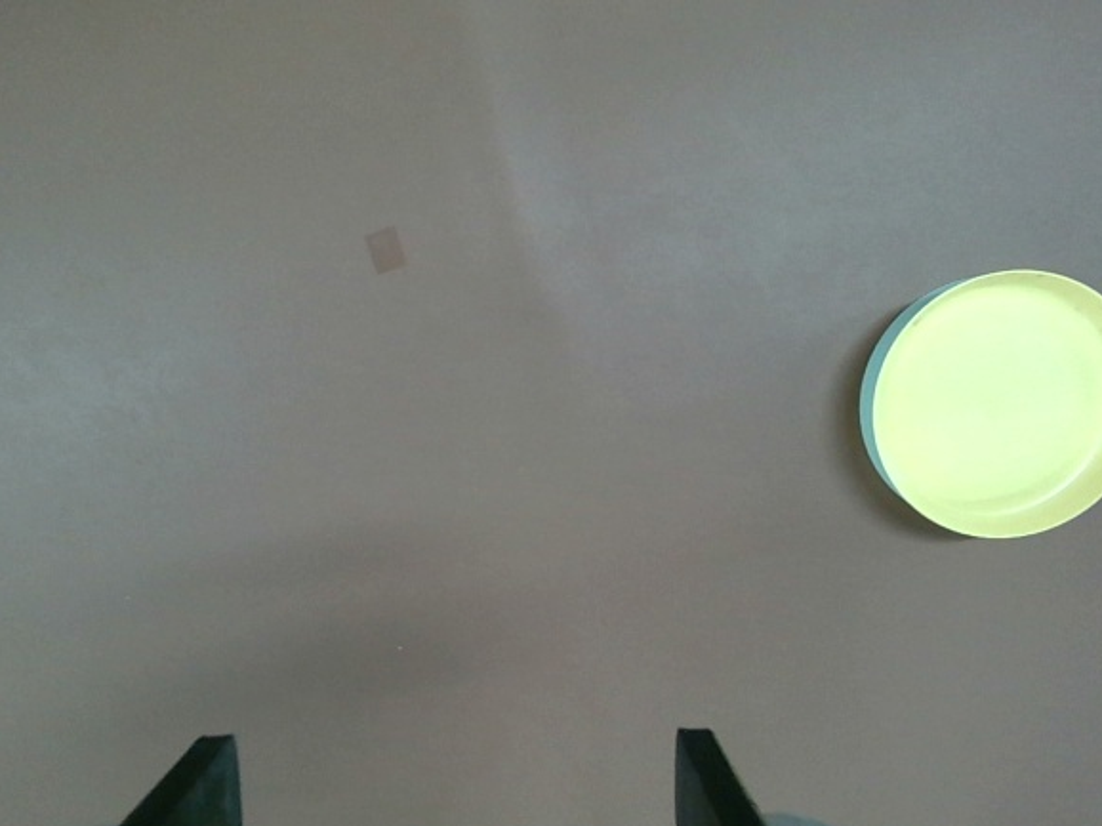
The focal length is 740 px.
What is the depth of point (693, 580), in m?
0.565
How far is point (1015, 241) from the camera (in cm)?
52.3
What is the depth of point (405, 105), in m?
0.527
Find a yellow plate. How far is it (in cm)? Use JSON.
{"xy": [986, 390], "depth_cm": 53.4}
